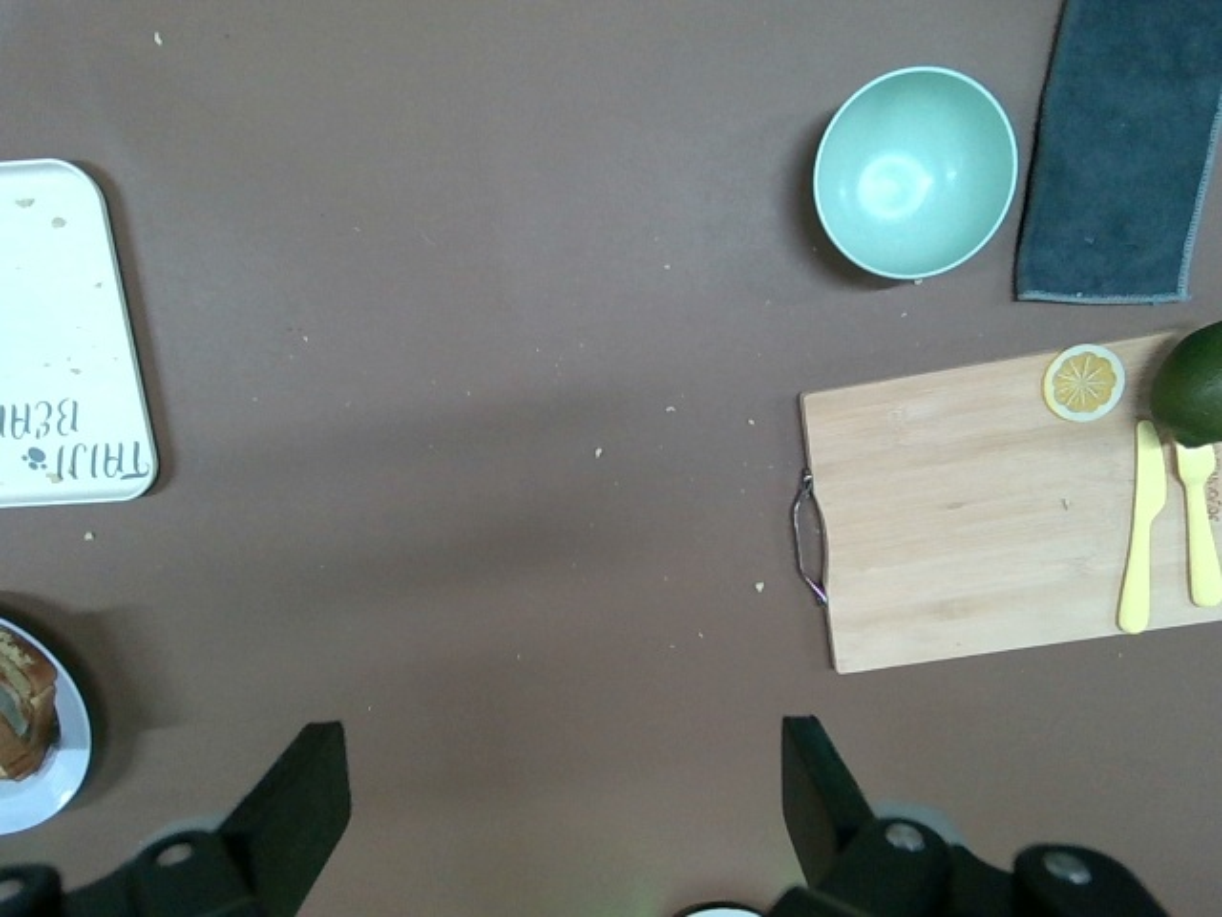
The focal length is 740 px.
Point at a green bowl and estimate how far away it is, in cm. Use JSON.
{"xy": [919, 153], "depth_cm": 52.0}
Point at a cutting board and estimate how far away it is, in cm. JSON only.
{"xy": [978, 511], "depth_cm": 57.6}
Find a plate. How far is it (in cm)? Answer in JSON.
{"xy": [35, 797], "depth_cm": 64.8}
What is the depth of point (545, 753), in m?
0.650
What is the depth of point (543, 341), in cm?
57.2
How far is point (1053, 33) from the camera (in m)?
0.514
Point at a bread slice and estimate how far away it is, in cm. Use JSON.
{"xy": [35, 682], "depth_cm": 59.9}
